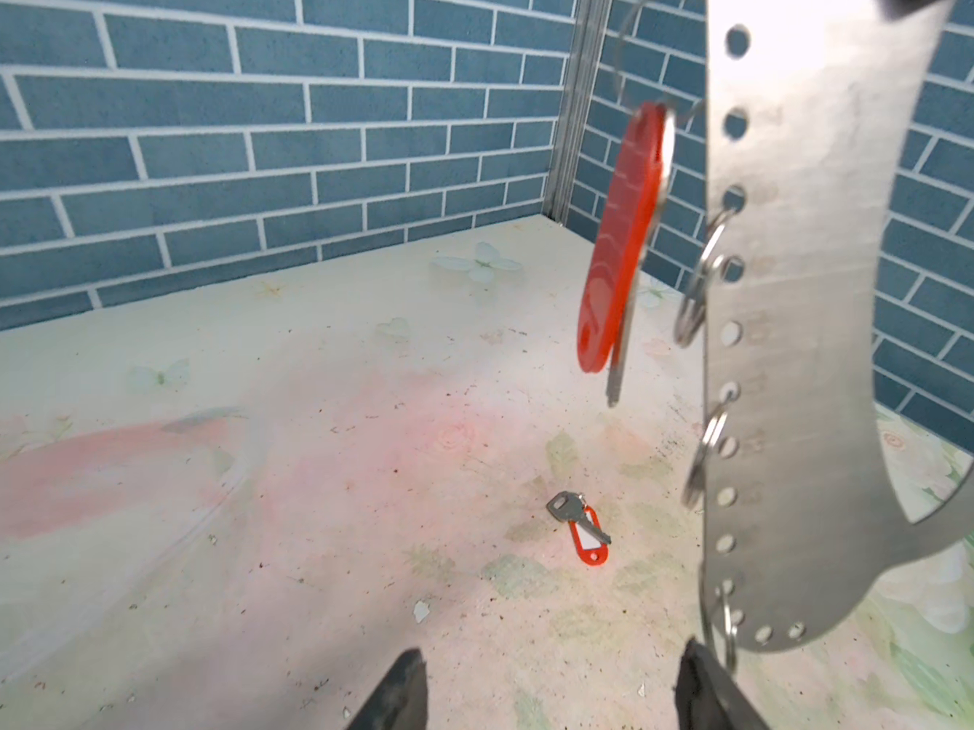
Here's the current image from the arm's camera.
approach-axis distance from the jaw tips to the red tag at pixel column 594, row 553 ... 20 centimetres.
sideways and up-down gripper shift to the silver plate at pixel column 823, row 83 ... 5 centimetres to the right / 9 centimetres up.
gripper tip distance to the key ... 28 centimetres.
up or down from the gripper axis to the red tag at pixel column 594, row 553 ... Down.
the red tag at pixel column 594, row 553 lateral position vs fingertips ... 4 centimetres to the right.
